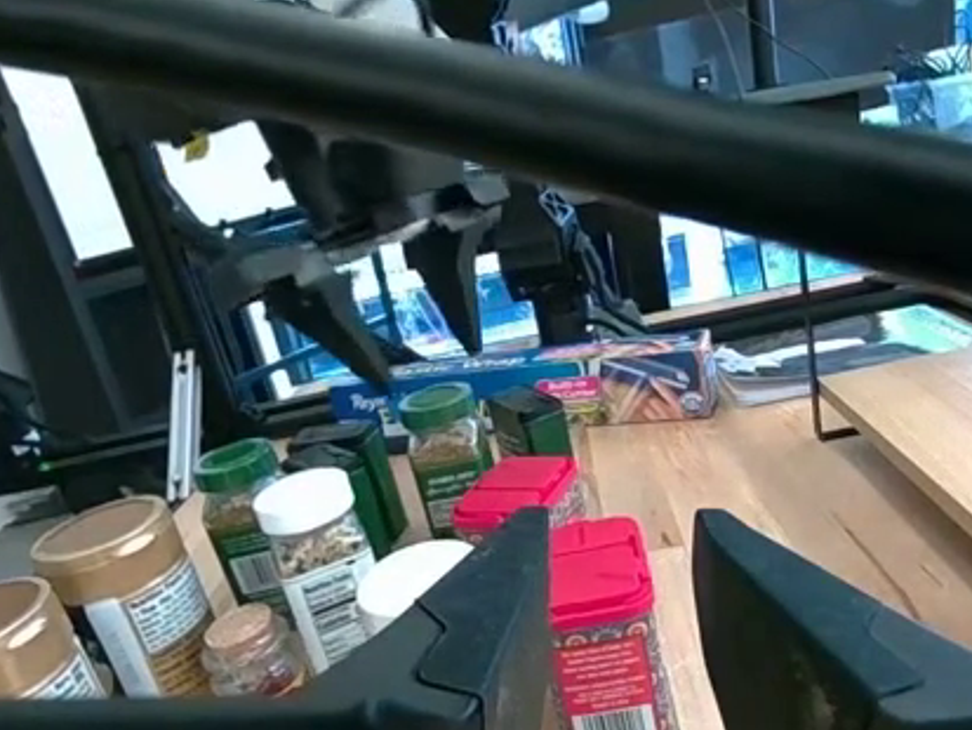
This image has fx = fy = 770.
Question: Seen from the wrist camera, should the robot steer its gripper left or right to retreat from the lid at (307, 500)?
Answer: right

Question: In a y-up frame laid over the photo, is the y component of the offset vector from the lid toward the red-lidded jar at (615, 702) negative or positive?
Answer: negative

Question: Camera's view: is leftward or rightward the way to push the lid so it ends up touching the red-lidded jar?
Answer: rightward

